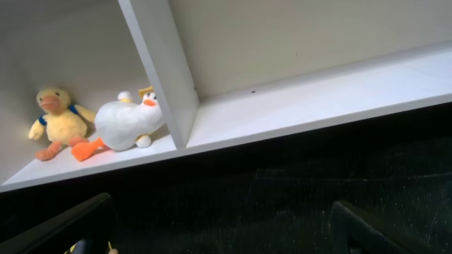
Where is the yellow plush duck at (60,121) left-right relative to the gripper fingers, and how far?
left by 30.2 centimetres

Please say if the white duck at (128,121) is on the left or right of the tool.
left

Range to the yellow plush duck at (60,121)?
approximately 41.3 centimetres

What's the forward offset of the white duck at (128,121) from the fingertips along the tool axis?
approximately 22.5 centimetres

